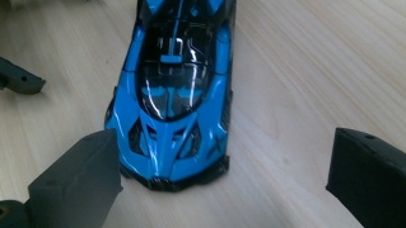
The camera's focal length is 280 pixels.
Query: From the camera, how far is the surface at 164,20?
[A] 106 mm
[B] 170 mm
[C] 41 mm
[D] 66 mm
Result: [B] 170 mm
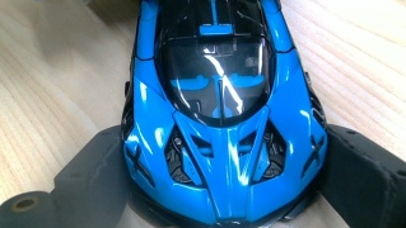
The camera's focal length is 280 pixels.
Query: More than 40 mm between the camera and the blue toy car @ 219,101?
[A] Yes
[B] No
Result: [A] Yes
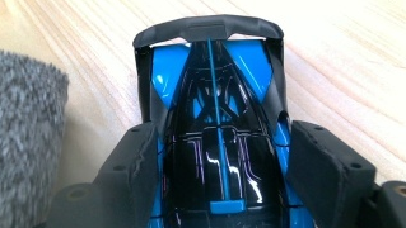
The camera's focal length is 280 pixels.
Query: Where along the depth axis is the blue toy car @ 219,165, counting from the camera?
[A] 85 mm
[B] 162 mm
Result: [A] 85 mm
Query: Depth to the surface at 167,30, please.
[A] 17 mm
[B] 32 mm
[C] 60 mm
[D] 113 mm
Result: [D] 113 mm
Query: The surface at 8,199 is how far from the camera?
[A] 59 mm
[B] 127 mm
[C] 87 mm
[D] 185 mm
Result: [C] 87 mm
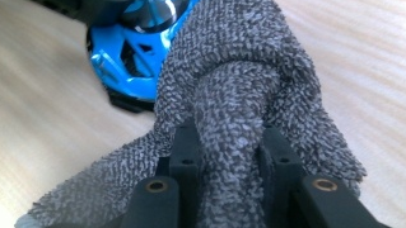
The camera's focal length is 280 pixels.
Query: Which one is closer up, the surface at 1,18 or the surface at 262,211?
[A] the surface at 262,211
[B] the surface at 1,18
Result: [A] the surface at 262,211
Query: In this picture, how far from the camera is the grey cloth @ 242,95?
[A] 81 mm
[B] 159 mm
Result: [A] 81 mm
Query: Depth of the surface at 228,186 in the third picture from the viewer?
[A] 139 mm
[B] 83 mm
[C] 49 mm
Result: [B] 83 mm
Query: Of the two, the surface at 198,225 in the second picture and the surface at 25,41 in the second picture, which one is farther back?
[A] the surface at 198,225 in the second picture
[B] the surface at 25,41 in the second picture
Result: [B] the surface at 25,41 in the second picture
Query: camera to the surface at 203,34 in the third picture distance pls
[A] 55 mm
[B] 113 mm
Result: [B] 113 mm
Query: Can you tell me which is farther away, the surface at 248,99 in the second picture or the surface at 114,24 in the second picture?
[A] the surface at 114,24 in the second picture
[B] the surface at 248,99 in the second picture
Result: [A] the surface at 114,24 in the second picture
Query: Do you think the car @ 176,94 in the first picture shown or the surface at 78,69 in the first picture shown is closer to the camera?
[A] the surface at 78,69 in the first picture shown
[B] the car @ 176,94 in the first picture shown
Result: [B] the car @ 176,94 in the first picture shown
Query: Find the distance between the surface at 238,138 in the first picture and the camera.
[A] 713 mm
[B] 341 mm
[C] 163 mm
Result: [C] 163 mm
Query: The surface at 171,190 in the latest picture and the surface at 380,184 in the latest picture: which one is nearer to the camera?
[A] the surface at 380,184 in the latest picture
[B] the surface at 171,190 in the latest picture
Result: [B] the surface at 171,190 in the latest picture
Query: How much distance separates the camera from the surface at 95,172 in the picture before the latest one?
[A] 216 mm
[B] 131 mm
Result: [B] 131 mm
